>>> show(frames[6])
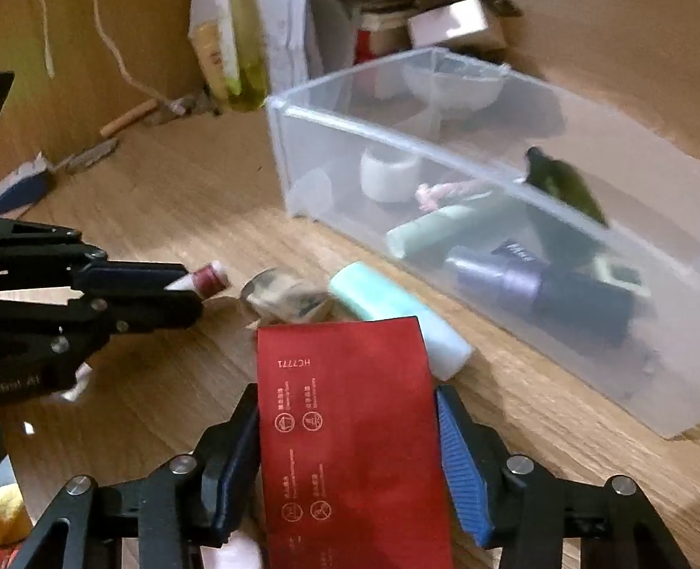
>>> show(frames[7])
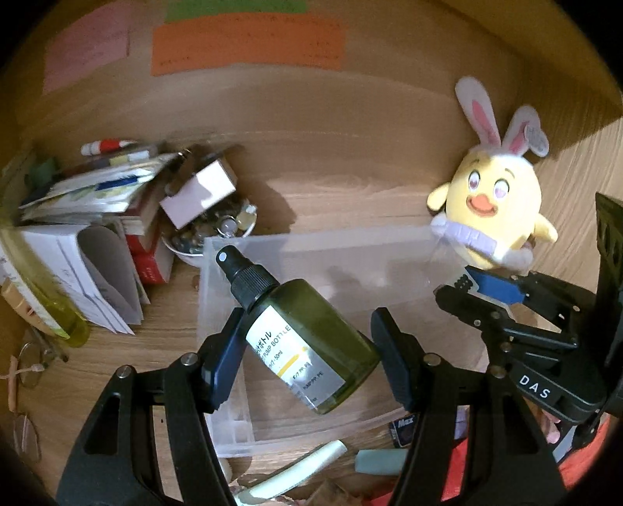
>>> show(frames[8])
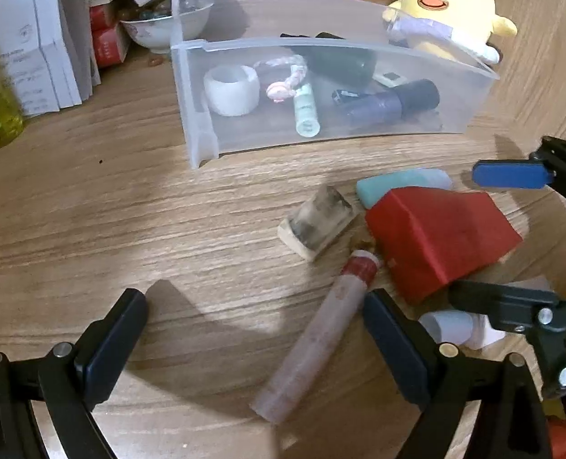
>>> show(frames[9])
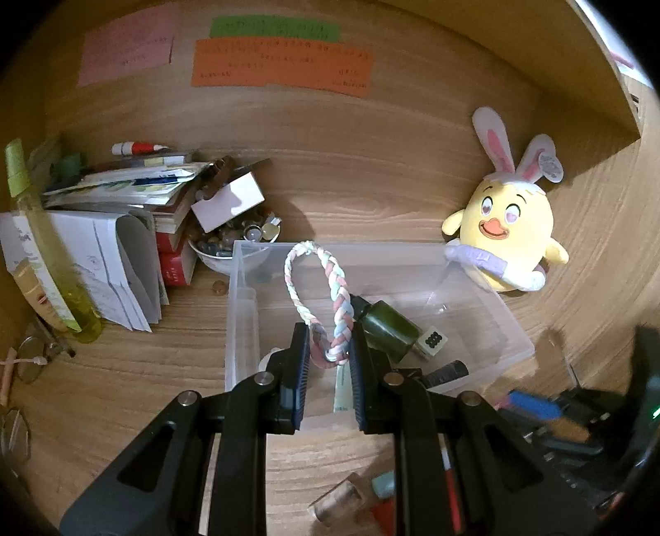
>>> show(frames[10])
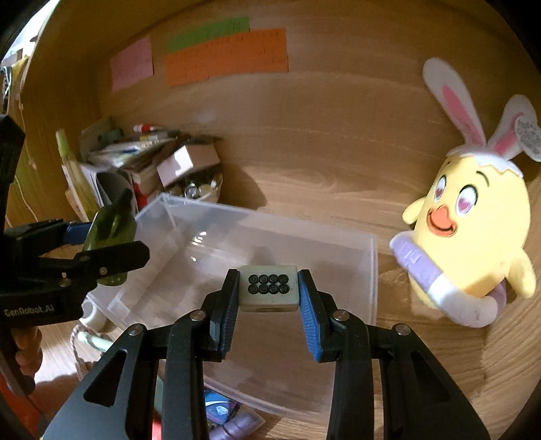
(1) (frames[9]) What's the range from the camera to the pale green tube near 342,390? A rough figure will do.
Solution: Approximately 8 in
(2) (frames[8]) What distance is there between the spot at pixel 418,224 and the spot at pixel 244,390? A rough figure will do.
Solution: Approximately 4 in
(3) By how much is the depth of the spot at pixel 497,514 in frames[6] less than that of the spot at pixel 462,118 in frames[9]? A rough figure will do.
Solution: 9 in
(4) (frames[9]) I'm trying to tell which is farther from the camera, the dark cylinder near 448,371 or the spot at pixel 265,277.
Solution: The spot at pixel 265,277
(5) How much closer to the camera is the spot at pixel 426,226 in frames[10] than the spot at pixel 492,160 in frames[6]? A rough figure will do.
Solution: 4 in
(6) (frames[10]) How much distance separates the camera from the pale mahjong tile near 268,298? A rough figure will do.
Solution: Approximately 4 in
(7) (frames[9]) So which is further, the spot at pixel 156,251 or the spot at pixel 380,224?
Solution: The spot at pixel 380,224
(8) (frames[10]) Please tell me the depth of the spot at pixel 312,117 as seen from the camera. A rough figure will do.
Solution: Approximately 9 in
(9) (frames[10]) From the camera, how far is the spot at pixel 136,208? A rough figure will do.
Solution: Approximately 12 in
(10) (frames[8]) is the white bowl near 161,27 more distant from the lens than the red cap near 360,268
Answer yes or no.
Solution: Yes
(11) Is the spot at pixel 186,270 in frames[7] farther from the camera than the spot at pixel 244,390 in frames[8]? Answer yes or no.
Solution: Yes
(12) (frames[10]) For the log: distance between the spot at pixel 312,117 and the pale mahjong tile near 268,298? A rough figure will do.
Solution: Approximately 9 in
